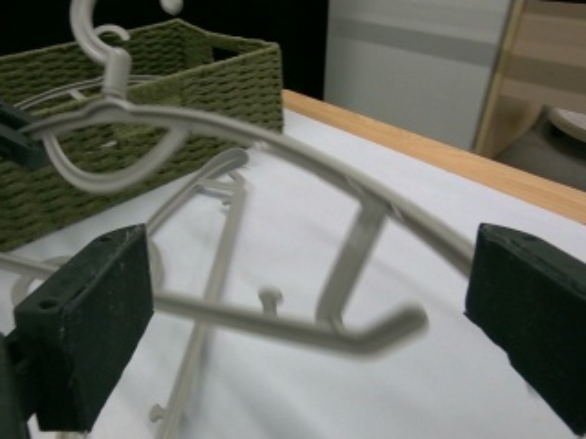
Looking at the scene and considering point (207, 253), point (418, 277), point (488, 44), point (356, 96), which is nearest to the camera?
point (418, 277)

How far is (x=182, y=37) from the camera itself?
0.647 metres

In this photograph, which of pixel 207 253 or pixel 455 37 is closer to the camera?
pixel 207 253

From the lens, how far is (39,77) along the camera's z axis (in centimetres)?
54.4

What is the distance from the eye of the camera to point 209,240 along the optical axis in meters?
0.385

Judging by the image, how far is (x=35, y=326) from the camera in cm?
5.9

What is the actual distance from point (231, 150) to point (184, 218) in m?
0.110

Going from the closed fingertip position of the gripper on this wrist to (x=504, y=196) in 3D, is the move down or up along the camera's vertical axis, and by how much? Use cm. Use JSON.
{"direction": "up", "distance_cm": 3.1}

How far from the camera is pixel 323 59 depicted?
1.544 meters

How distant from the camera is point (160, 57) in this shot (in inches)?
25.54

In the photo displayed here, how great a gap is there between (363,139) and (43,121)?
0.389 metres

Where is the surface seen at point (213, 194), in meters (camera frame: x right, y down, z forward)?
(-0.091, -0.028, 0.448)

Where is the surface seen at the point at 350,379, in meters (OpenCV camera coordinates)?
(0.038, 0.107, 0.268)

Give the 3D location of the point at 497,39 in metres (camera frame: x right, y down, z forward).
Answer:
(0.650, -0.576, 1.294)

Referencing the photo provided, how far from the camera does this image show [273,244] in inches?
14.94

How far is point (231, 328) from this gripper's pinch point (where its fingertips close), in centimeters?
20.3

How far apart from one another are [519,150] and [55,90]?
172.8 centimetres

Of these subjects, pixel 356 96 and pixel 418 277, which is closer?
pixel 418 277

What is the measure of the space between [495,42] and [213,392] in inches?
56.24

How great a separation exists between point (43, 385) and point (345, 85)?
1.796m

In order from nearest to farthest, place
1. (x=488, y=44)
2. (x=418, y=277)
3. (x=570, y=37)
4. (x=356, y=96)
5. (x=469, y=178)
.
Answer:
(x=418, y=277)
(x=469, y=178)
(x=570, y=37)
(x=488, y=44)
(x=356, y=96)

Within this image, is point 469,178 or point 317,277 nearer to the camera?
point 317,277

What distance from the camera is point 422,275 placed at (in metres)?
0.342

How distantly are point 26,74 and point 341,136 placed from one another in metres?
0.446

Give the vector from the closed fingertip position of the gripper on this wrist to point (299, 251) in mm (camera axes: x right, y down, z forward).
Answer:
(2, 23, 257)

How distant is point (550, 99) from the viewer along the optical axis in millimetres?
1307

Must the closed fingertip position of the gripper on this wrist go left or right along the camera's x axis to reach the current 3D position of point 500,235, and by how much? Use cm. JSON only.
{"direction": "right", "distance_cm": 4.3}
